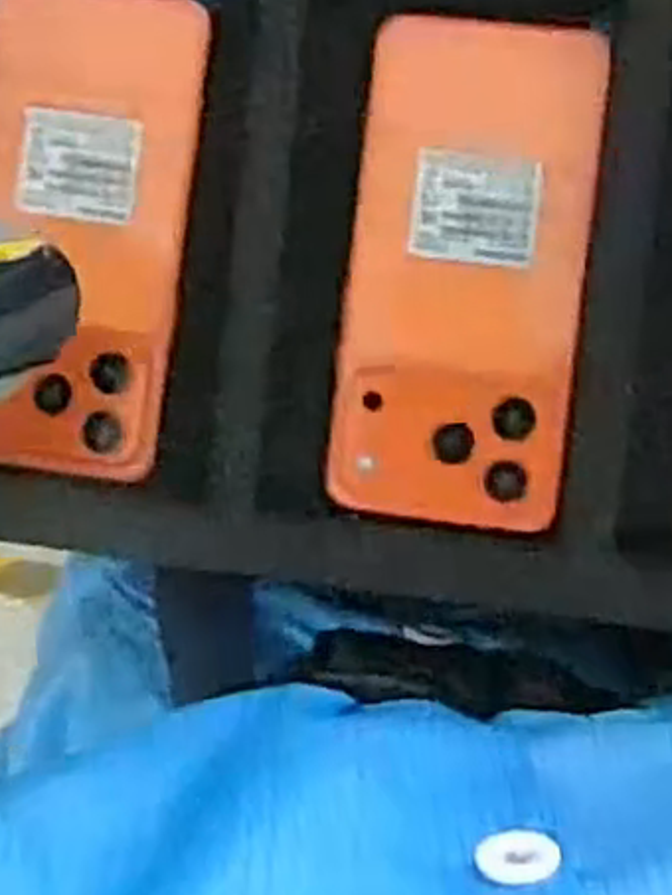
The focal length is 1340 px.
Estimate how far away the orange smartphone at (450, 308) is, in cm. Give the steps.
Opposite edges: (497, 21), (437, 523)
Physical span across the view ~ 16.5 cm
Apparent span = sqrt((497 - 437)**2 + (523 - 21)**2) = 506 px
Depth = focal length * physical span / apparent span = 1340 * 16.5 / 506 = 43.7 cm
